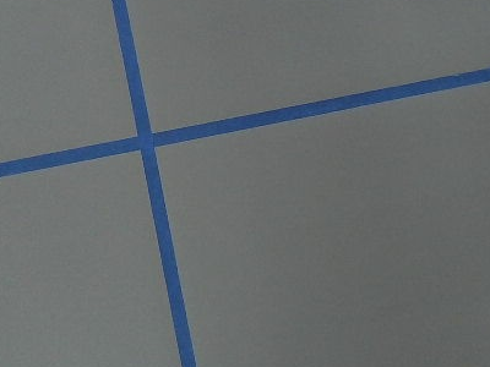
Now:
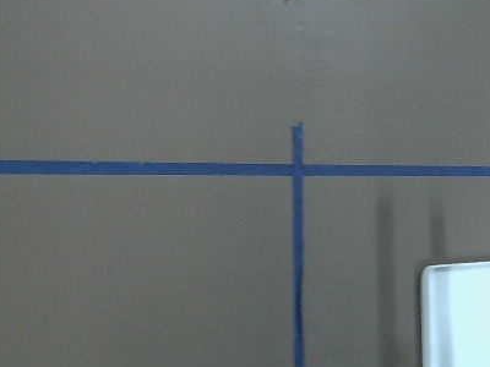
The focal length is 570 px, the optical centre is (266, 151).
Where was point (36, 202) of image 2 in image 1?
[414, 123]
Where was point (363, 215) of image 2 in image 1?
out of view
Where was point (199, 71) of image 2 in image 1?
out of view
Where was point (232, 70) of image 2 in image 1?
out of view
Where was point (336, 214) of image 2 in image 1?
out of view
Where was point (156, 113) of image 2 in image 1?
out of view
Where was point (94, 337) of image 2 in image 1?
out of view
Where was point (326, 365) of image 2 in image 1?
out of view
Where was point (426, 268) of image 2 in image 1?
out of view
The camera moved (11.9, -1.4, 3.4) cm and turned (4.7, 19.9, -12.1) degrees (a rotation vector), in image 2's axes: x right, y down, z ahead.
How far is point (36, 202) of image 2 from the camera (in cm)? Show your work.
Same point in image 1: (414, 123)
Lens distortion: small
With the camera's turn undone = (414, 123) rotated by (-4.7, -19.9, 12.1) degrees = (212, 180)
Parallax in x = 212 − 36 = 176 px
Pixels from centre = 212 − 266 = -54 px
Depth = (focal length × move right − pixels from centre × move ahead) / parallax = (570 × 11.9 − (-54) × 3.4) / 176 = (6783 − (-183.6)) / 176 = 6966.6 / 176 = 39.6 cm
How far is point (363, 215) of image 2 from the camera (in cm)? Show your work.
Same point in image 1: out of view, so can't triangulate
Depth by eye ≈ 50.7 cm
